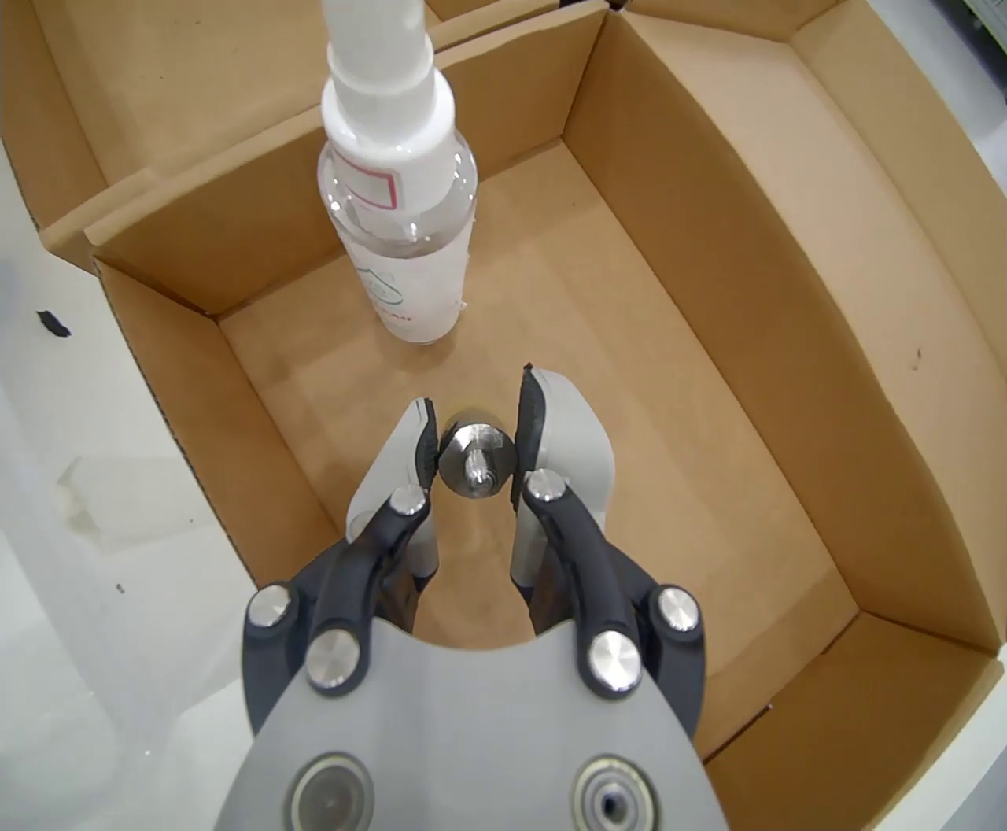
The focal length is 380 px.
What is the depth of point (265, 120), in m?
0.122
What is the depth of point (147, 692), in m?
0.154
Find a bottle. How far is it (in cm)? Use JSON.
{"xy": [403, 197], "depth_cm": 8.2}
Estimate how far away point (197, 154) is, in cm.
11.9
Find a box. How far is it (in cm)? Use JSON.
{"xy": [787, 275], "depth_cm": 14.2}
